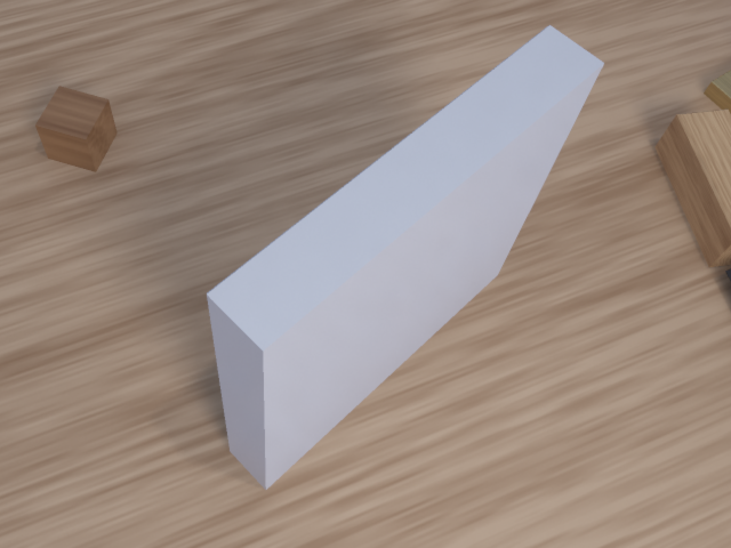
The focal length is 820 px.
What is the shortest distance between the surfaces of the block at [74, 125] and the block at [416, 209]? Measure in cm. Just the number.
16.3
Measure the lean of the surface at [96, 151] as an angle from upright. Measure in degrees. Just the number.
0
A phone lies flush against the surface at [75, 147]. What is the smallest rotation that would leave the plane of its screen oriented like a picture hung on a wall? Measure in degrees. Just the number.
0
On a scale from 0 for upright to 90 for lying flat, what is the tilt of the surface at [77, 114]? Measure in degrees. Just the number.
90
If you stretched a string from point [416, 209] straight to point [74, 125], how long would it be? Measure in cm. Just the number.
23.3
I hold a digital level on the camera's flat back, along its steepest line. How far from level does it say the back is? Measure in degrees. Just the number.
29
